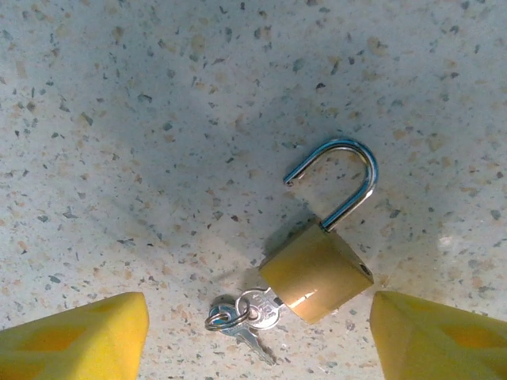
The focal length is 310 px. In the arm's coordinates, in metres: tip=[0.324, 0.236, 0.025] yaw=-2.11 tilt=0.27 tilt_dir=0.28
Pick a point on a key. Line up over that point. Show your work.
Key: at (265, 310)
Spot straight below the gripper: (266, 284)
Offset right in the image ≈ -0.001 m
Offset up in the image ≈ -0.011 m
Image right, in the arm's axes = (cos(yaw), sin(yaw)) = (cos(-2.11), sin(-2.11)) = (-0.513, -0.858)
Image up, in the arm's axes = (-sin(yaw), cos(yaw)) = (0.858, -0.513)
Move = offset right × image right + offset up × image up = -0.001 × (-0.513, -0.858) + (-0.011) × (0.858, -0.513) = (-0.009, 0.007) m
Goal = tip + move = (0.324, 0.236) + (-0.009, 0.007) = (0.315, 0.243) m
Distance to move = √((-0.009)² + 0.007²) = 0.011 m
Lined up before the move (within 0.02 m)? 0.011 < 0.02, so yes
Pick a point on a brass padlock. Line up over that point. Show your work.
Brass padlock: at (317, 273)
Spot straight below the gripper: (266, 284)
Offset right in the image ≈ 0.017 m
Offset up in the image ≈ 0.012 m
Image right, in the arm's axes = (cos(yaw), sin(yaw)) = (cos(-2.11), sin(-2.11)) = (-0.513, -0.858)
Image up, in the arm's axes = (-sin(yaw), cos(yaw)) = (0.858, -0.513)
Move = offset right × image right + offset up × image up = 0.017 × (-0.513, -0.858) + 0.012 × (0.858, -0.513) = (0.002, -0.021) m
Goal = tip + move = (0.324, 0.236) + (0.002, -0.021) = (0.326, 0.215) m
Distance to move = √(0.002² + (-0.021)²) = 0.021 m
Lined up before the move (within 0.02 m)? 0.021 ≥ 0.02, so no
